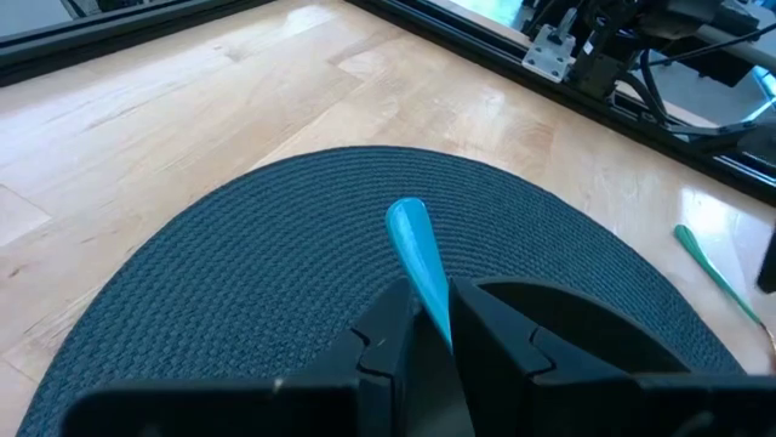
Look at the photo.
Bucketing x into two bins where bin 0 is the left half, which does the green handle at x=683, y=234 fall in, column 1 or column 0?
Options: column 1 | column 0
column 1
If a tape measure were stretched from the green handle at x=683, y=234 to the blue utensil at x=408, y=220, which way would it unroll in the image, right or left?
Options: right | left
left
Would the green handle at x=683, y=234 need a longer hook than the blue utensil at x=408, y=220 to pull it in to the camera?
Options: no | yes
yes
